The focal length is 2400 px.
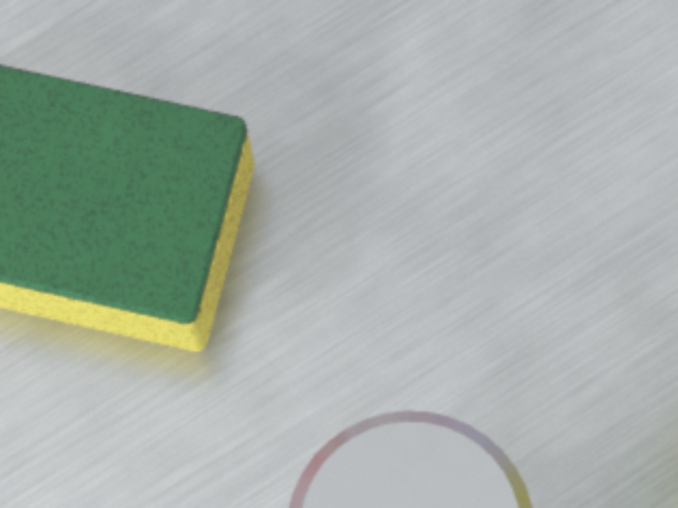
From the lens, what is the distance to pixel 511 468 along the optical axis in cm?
63.3

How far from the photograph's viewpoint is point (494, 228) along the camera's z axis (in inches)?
30.66

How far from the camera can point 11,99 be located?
0.757 meters

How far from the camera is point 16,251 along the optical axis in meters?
0.742

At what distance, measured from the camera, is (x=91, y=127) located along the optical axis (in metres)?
0.753

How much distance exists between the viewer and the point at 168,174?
74.8 cm
